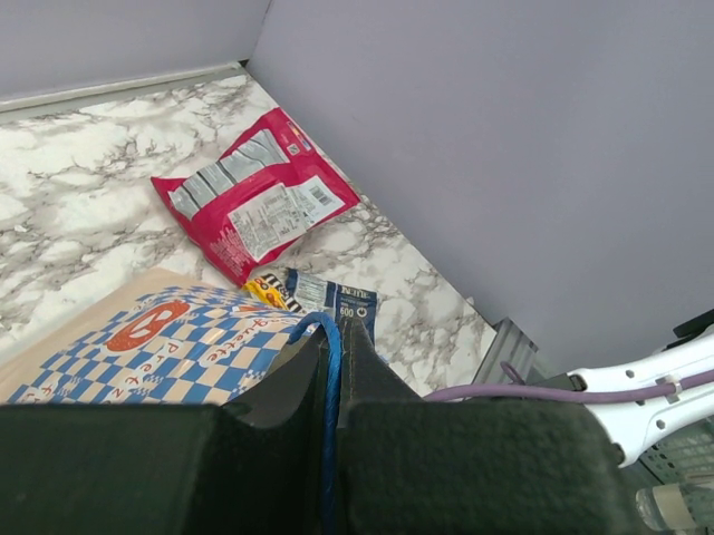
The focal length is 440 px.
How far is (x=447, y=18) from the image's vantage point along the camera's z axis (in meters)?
0.67

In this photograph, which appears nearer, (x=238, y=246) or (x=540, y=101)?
(x=238, y=246)

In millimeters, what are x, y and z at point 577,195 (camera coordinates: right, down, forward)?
(344, -124, 693)

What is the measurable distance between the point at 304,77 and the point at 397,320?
50.6 centimetres

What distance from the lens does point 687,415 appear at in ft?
0.91

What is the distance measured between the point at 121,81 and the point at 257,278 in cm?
39.1

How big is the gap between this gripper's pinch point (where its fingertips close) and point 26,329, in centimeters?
44.0

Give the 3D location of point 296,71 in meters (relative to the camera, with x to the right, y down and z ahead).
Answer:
(-0.127, -0.394, 0.851)

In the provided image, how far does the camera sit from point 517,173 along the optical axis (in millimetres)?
725

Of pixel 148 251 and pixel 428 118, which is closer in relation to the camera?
pixel 148 251

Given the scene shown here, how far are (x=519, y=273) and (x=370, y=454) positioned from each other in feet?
2.72

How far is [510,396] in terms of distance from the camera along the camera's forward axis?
29.2 cm

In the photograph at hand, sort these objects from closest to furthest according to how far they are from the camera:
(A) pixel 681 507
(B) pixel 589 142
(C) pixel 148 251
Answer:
(C) pixel 148 251 < (B) pixel 589 142 < (A) pixel 681 507

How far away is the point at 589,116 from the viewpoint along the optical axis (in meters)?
0.64

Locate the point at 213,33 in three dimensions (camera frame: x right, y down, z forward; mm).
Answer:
(-257, -417, 754)

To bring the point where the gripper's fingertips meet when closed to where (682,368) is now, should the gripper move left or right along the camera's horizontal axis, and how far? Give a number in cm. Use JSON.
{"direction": "right", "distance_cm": 22.1}

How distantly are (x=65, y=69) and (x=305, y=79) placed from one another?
0.40 metres

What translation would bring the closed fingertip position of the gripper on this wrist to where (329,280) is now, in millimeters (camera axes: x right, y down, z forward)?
(-42, -8, 535)

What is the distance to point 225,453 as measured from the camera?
0.113ft

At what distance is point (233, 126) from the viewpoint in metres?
0.75

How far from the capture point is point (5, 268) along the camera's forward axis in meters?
0.46

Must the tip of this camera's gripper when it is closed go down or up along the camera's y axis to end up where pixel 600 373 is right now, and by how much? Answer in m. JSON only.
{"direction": "down", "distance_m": 0.048}

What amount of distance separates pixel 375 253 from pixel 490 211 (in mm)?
219

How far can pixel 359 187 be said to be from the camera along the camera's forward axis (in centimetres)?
89.4

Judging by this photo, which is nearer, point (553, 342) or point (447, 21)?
point (447, 21)

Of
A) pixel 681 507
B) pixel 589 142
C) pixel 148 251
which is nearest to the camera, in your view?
pixel 148 251

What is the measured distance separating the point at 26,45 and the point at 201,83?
27.7 cm
